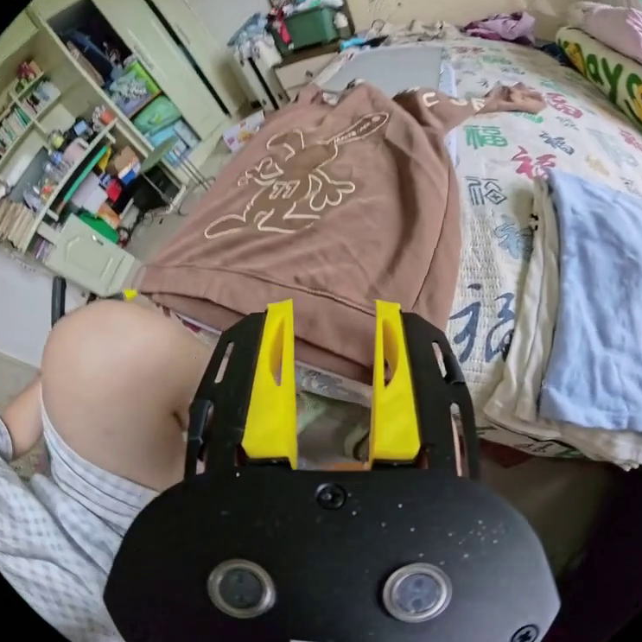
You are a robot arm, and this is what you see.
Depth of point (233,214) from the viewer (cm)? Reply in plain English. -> The depth is 39.8 centimetres.
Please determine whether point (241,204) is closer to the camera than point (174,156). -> yes
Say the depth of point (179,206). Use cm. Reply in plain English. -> Approximately 156.8 centimetres.
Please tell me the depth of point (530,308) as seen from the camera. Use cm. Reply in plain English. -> The camera is 20.2 centimetres from point (530,308).
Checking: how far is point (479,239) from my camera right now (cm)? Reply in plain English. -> Somewhere near 26.2 centimetres.
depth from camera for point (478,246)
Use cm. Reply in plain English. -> Roughly 26.0 centimetres.
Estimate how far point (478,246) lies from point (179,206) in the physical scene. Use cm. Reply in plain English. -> The distance is about 200.4 centimetres.
